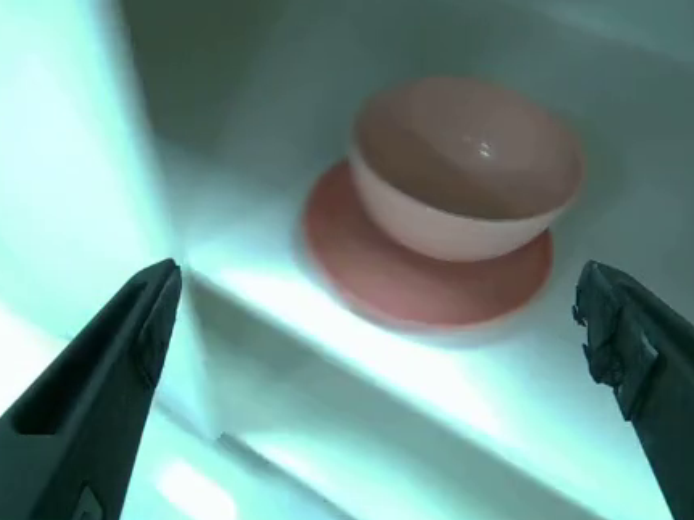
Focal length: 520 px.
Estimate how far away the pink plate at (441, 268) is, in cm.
33.2
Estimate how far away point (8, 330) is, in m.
0.766
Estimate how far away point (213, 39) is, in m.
0.494
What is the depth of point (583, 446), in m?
0.280
